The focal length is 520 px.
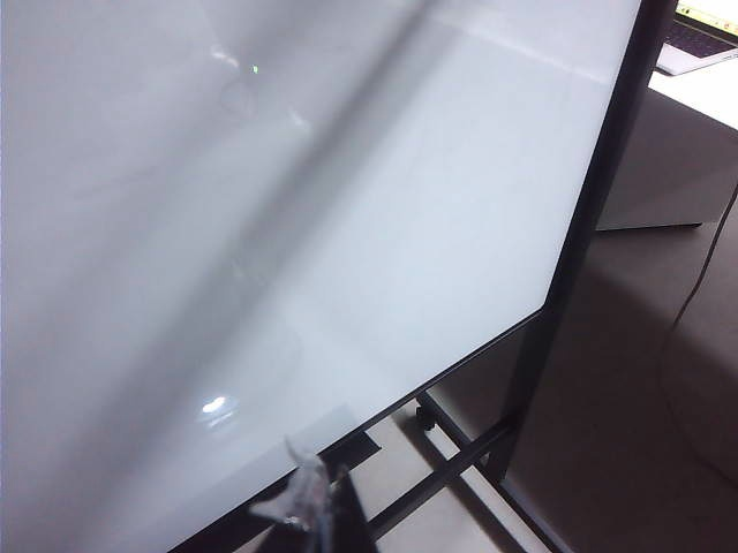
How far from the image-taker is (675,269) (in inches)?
68.87

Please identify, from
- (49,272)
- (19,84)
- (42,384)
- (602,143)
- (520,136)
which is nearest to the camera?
(19,84)

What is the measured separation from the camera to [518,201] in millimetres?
523

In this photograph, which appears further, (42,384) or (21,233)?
(42,384)

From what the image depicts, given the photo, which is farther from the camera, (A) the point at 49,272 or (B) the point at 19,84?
(A) the point at 49,272

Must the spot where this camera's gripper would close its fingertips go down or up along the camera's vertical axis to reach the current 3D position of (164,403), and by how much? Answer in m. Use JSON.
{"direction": "down", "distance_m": 0.056}

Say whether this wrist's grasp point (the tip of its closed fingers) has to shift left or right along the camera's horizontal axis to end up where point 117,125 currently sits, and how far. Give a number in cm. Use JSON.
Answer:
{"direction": "left", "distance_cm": 11.9}

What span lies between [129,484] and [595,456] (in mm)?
1179

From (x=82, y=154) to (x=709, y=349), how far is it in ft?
5.552

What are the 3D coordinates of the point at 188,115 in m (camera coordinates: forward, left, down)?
(0.276, 0.100, -0.085)

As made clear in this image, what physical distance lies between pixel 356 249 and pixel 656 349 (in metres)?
1.396

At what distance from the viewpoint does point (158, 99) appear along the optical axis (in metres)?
0.262

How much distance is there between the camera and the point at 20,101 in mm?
228

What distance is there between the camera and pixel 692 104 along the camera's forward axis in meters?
0.981

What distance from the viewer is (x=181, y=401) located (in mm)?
401

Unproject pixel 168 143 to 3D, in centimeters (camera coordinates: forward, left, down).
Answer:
(27.8, 11.1, -7.1)

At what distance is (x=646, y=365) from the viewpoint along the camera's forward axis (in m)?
1.485

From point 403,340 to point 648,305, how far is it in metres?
1.366

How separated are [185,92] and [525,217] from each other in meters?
0.381

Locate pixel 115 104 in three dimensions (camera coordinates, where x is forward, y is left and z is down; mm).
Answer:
(252, 126, -83)

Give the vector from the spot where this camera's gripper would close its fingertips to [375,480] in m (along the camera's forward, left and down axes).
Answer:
(1.177, 0.000, 0.455)

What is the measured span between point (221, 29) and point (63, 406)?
252 millimetres

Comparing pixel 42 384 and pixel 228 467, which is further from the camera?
pixel 228 467

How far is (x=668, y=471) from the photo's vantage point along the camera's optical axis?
1267 millimetres

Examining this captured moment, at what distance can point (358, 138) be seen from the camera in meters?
0.352

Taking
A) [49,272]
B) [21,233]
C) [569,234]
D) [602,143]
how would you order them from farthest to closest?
[569,234], [602,143], [49,272], [21,233]

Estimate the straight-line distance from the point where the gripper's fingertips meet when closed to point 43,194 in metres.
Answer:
0.236
